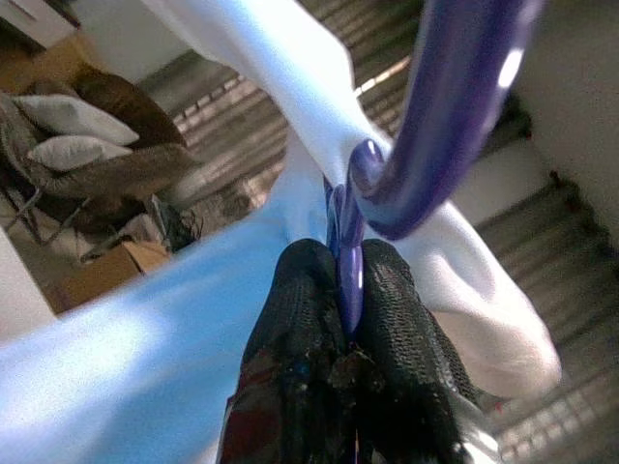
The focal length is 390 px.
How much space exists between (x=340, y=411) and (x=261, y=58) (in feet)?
0.288

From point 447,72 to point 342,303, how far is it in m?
0.040

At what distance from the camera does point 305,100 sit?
0.332 feet

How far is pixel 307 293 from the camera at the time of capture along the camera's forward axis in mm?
69

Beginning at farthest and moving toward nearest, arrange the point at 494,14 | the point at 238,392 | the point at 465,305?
the point at 465,305 > the point at 238,392 > the point at 494,14

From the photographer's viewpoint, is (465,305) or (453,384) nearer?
(453,384)

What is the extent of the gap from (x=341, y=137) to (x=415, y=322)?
0.052m

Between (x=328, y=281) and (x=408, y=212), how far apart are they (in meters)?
0.021

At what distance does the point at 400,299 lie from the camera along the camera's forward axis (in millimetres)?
68

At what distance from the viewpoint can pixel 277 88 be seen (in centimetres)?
10.4

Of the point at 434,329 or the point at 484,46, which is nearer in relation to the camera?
the point at 484,46

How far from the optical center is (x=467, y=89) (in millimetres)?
46

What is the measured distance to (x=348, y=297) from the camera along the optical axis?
6.9cm

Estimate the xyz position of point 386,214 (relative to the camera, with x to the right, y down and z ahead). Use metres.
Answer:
(0.012, -0.002, 0.061)

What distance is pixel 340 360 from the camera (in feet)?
0.201

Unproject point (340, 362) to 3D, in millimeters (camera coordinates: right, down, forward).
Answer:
(5, 21, 61)

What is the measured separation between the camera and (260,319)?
2.85 inches
